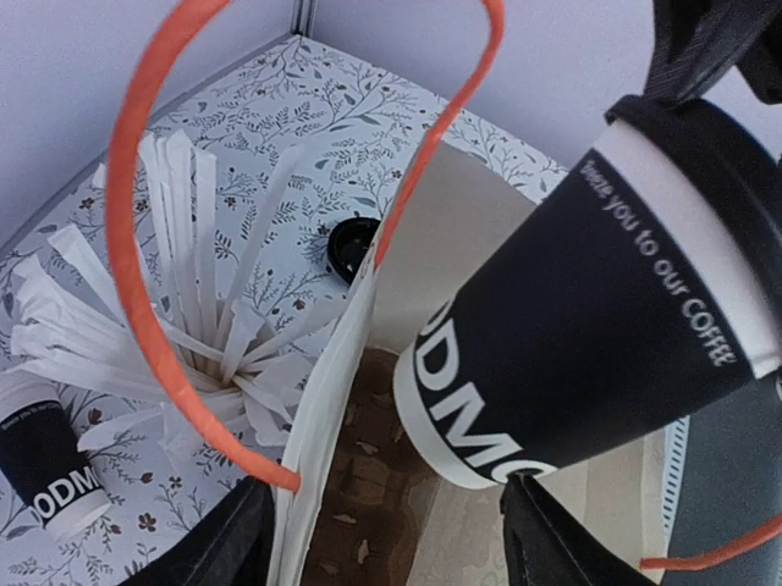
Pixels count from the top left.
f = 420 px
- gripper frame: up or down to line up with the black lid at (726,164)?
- You'd move up.
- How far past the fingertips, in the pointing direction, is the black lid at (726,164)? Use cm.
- Estimated 0.5 cm.
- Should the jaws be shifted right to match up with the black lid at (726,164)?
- yes
